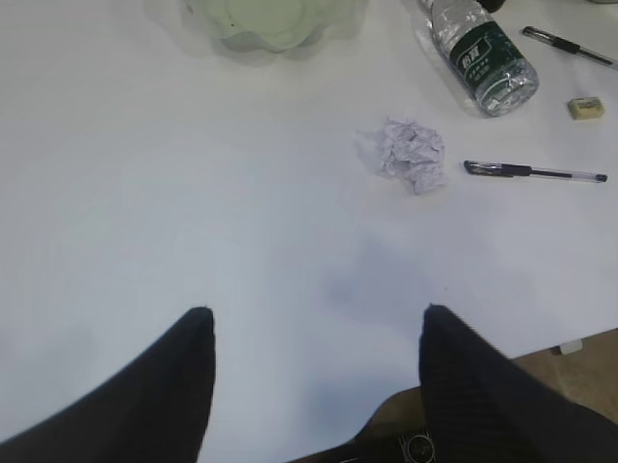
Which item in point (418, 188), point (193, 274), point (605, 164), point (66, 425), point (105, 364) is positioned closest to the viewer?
point (66, 425)

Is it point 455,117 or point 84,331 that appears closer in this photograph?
point 84,331

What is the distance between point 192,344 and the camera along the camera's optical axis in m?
0.100

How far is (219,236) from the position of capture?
0.438 meters

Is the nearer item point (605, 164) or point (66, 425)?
point (66, 425)

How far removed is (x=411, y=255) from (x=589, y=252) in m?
0.177

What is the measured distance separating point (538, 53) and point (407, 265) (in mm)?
328

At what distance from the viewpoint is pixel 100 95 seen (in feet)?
1.587

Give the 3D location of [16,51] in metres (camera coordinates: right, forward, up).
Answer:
(-0.304, 0.494, 0.187)

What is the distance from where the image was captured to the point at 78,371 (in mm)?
384

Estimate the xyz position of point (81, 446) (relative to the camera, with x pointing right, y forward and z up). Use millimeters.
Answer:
(-31, 66, -29)

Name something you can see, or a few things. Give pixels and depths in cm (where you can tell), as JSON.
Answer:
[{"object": "pale green wavy plate", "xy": [339, 16], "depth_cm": 54.7}, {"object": "water bottle", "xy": [480, 50]}]

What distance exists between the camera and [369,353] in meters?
0.412

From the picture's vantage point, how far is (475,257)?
0.455 meters

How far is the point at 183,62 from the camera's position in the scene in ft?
1.675

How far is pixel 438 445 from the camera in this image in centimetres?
10.7

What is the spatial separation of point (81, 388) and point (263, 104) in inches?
12.20

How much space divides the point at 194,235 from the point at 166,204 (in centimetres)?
4.1
